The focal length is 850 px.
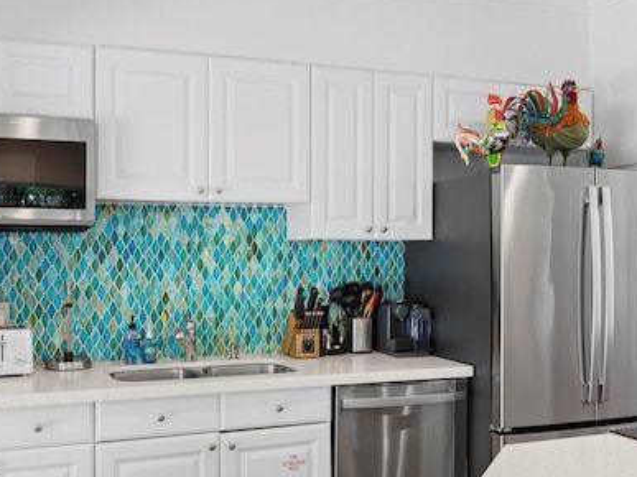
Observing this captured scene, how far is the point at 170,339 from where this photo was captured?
3.68m

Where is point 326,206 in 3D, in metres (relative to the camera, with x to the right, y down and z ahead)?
(0.03, -0.13, 3.58)

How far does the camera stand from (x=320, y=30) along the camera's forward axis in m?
3.62

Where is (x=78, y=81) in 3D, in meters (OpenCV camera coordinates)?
(-0.90, -0.59, 3.25)

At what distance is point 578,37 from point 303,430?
227cm

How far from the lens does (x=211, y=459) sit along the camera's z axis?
3074 millimetres

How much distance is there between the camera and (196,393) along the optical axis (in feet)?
9.97

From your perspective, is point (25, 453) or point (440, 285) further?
point (440, 285)

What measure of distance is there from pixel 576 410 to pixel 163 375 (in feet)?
5.54

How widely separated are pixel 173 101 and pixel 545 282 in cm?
162

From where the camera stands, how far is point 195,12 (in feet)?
11.3

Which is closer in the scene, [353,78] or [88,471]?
[88,471]

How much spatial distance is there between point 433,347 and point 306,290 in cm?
64

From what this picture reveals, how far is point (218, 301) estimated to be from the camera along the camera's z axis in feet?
12.4

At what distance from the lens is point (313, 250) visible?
394 centimetres

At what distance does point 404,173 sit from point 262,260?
0.74 metres

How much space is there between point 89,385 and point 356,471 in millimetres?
1066

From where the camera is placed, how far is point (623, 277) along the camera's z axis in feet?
11.4

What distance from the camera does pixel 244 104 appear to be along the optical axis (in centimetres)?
346

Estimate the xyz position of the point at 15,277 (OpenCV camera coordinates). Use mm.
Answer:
(-1220, 157, 3450)

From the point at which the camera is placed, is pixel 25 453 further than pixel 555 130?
No
